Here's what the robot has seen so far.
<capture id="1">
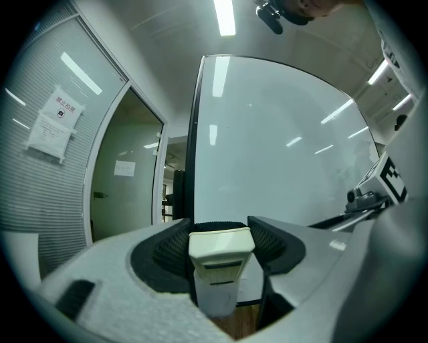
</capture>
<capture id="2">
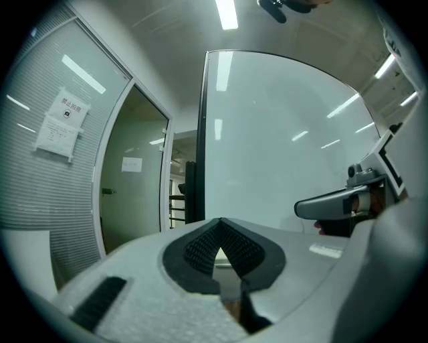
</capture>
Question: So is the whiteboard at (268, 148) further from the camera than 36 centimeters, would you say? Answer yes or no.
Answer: no

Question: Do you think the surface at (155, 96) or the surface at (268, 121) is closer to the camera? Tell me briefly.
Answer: Closer: the surface at (268, 121)

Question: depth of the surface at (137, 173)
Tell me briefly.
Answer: Maybe 112.8 centimeters.

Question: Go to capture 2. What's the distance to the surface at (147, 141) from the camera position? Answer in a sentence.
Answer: It's 125.2 centimeters away.

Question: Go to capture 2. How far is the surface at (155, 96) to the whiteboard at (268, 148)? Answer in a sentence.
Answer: I get 176.2 centimeters.

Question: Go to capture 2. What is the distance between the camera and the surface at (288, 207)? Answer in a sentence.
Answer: It's 18.2 centimeters away.

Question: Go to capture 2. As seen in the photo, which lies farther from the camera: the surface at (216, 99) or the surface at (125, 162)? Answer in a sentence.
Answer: It would be the surface at (125, 162).

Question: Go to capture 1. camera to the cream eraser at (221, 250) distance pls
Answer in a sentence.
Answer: It's about 5.9 centimeters away.

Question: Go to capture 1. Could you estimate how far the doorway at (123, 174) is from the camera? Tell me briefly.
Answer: Estimated at 97.4 centimeters.

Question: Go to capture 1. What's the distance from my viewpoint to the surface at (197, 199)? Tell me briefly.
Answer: 18.5 centimeters.

